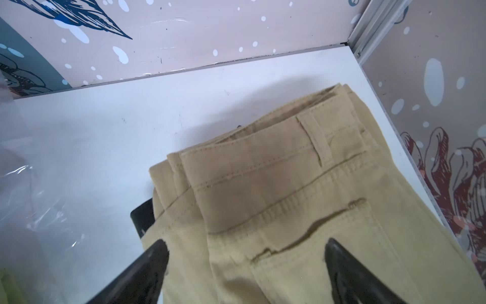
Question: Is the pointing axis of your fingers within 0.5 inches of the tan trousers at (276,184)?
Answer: No.

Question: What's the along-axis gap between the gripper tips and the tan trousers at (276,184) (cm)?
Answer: 6.4 centimeters.

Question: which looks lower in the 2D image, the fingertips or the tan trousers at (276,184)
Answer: The fingertips.

